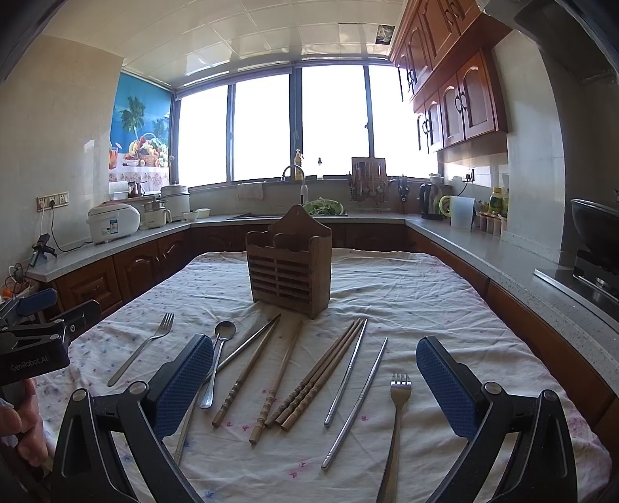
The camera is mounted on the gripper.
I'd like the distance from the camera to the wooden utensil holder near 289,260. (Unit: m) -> 0.401 m
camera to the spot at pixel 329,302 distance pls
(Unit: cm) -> 46.2 cm
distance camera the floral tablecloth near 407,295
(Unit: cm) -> 47.2 cm
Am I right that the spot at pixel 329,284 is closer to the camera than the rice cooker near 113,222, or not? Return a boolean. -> true
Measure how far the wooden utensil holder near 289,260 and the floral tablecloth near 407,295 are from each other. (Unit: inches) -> 10.2 in
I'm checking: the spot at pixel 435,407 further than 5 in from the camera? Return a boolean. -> true
